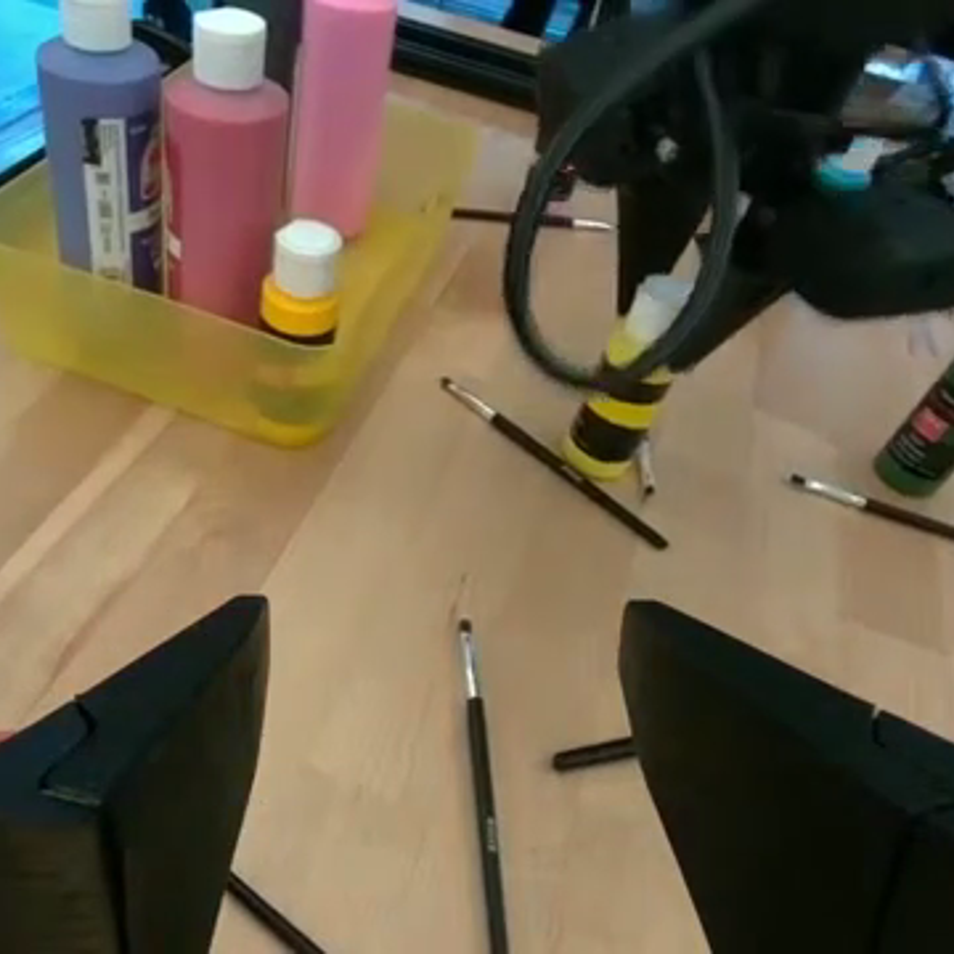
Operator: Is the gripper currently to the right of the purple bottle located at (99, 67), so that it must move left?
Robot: Yep.
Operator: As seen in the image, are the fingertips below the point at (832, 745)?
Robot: Nope.
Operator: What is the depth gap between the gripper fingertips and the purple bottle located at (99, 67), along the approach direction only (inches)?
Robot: Roughly 10.9 inches.
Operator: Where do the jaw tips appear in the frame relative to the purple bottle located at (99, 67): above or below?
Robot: Below.
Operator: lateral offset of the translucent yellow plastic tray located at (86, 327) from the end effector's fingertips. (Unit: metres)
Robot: Left: 0.136 metres.
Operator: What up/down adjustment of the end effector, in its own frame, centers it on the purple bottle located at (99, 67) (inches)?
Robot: Up: 3.8 inches.
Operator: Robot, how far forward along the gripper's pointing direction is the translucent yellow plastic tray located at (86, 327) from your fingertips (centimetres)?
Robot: Roughly 29.0 centimetres.
